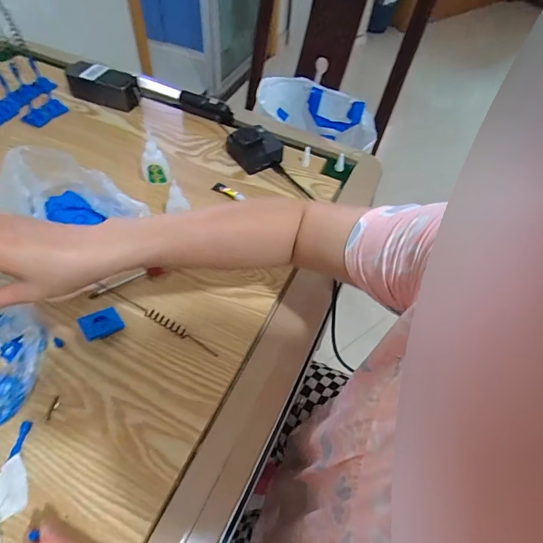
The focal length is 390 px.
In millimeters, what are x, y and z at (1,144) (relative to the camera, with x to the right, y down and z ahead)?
(-459, -217, 652)

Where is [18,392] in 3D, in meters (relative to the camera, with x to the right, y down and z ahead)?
(-0.266, 0.126, 0.403)

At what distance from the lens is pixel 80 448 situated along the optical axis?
0.386m

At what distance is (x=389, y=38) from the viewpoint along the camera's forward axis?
3.881 ft

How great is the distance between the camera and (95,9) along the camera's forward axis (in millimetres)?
1213

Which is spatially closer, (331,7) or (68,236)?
(68,236)

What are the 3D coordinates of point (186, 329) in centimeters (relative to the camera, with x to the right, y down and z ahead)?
(-10.4, 7.0, 47.1)

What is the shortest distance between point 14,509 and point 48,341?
0.170 m

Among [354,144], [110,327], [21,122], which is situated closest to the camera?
[110,327]

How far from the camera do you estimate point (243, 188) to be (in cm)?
63.2

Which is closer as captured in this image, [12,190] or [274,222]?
[274,222]

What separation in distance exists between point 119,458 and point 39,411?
10.3cm

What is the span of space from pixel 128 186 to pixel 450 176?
37.72 inches

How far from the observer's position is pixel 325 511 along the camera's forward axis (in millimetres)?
368

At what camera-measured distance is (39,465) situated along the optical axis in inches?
14.77

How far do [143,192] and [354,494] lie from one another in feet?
1.671

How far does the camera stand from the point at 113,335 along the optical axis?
1.513ft

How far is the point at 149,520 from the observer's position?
35.6 cm

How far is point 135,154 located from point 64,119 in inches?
6.83

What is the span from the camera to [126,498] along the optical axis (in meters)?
0.364

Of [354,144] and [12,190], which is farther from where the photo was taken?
[354,144]

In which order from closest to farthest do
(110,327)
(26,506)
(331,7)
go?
(26,506)
(110,327)
(331,7)

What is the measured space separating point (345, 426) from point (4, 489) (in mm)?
312
